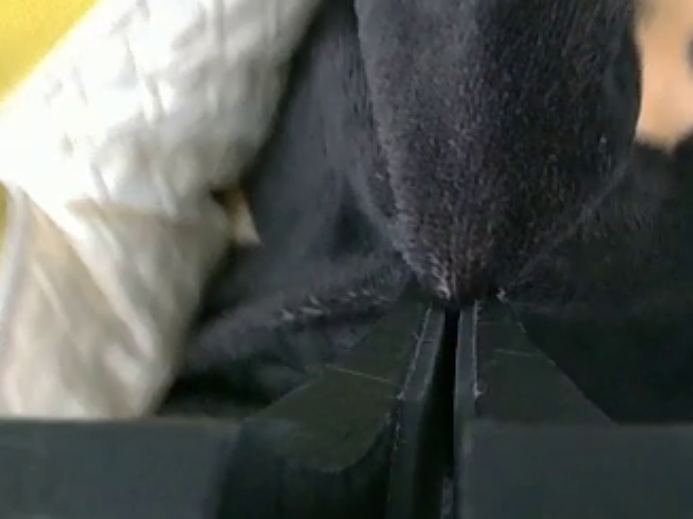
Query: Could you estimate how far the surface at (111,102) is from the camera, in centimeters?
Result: 18.5 cm
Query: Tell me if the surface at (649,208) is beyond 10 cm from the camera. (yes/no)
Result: yes
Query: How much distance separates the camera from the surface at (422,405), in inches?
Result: 3.5 in
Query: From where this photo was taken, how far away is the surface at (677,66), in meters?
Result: 0.188 m
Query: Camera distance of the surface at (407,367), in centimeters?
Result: 9.7 cm
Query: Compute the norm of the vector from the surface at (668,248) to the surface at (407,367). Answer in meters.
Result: 0.105 m
